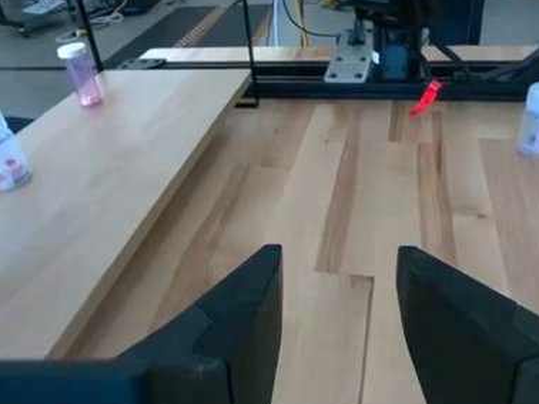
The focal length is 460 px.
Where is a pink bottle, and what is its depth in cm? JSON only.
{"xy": [77, 69], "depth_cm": 46.5}
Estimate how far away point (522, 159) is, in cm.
41.9
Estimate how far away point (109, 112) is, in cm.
47.1
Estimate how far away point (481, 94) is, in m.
0.511
